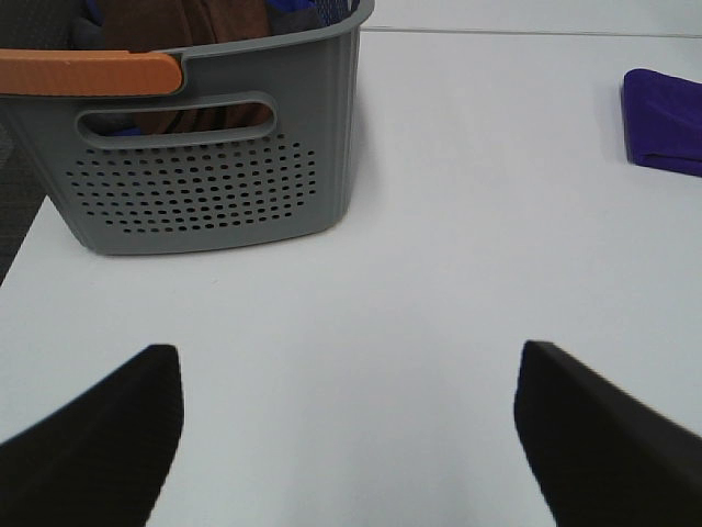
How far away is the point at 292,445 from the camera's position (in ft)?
1.211

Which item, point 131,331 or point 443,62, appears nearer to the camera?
point 131,331

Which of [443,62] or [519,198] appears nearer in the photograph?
[519,198]

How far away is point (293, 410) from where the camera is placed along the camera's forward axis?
1.263 ft

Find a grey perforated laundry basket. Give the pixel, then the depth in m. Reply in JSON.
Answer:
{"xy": [208, 175], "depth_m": 0.388}

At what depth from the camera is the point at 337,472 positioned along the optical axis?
0.358 metres

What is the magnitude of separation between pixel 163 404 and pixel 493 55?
2.181 ft

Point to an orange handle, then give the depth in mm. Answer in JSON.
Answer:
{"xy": [88, 71], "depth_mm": 298}

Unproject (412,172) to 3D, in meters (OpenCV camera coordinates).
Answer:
(0.064, -0.067, 0.543)

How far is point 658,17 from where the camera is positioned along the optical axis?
74.5cm

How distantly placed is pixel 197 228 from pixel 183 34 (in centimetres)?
14.8

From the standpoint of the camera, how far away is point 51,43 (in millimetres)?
439

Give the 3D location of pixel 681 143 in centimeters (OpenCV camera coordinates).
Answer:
(33.7, -9.7, 55.4)

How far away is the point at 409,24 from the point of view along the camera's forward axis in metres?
0.725

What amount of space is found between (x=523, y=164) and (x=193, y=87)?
355 millimetres

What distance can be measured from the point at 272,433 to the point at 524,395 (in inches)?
11.46

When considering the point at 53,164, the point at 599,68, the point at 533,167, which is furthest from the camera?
the point at 599,68

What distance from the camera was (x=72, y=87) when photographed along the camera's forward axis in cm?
30.5

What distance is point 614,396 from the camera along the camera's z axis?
0.308ft
